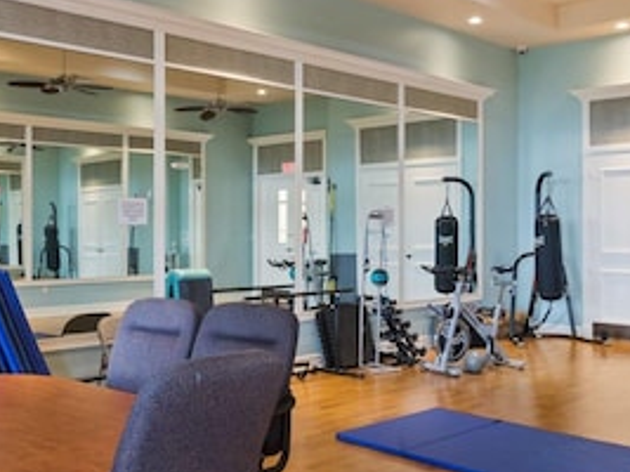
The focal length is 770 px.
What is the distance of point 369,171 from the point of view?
28.8 ft

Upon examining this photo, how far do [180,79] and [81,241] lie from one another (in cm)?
157

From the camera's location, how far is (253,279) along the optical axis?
767 centimetres

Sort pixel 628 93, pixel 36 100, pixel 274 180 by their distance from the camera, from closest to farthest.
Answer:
1. pixel 36 100
2. pixel 274 180
3. pixel 628 93

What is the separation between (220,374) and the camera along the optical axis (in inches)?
69.5

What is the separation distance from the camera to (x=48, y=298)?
5697 mm

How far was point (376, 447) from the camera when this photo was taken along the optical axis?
185 inches

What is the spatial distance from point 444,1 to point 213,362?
274 inches

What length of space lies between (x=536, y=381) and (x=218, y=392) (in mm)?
5614

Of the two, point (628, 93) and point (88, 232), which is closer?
point (88, 232)

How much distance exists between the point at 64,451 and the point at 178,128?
15.5ft

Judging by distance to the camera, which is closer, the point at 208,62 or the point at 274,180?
the point at 208,62

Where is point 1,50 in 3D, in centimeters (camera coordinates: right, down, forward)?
(-216, -127, 519)

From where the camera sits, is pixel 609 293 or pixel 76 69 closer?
pixel 76 69

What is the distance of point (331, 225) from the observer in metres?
8.81

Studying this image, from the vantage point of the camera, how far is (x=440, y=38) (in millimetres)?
8882

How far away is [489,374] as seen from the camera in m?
7.16

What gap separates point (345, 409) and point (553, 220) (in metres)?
4.79

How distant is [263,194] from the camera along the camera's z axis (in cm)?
760

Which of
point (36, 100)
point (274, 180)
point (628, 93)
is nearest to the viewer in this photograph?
point (36, 100)

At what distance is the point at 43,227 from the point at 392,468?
317 cm

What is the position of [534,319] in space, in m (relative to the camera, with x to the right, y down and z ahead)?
(2.77, 1.07, 9.82)

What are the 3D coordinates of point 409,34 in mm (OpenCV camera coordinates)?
(1015, -2189, 8441)
